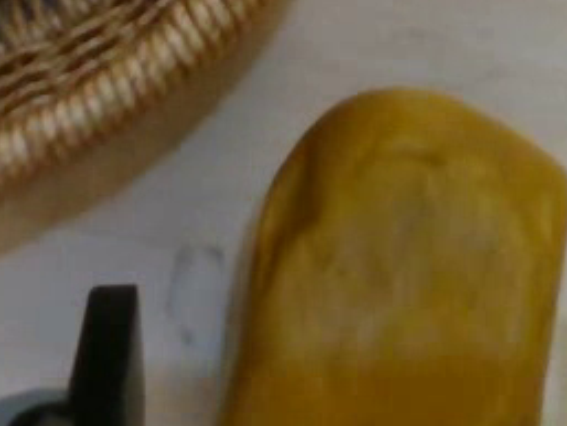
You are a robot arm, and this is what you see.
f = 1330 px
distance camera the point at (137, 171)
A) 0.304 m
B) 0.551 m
A) 0.304 m
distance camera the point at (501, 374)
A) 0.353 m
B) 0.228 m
B) 0.228 m
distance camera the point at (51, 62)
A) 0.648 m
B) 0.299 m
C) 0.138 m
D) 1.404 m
B) 0.299 m
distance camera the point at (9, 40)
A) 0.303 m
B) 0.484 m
A) 0.303 m
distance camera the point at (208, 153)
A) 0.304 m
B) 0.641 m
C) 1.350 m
A) 0.304 m
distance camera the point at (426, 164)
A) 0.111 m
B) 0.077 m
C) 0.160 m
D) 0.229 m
D) 0.229 m
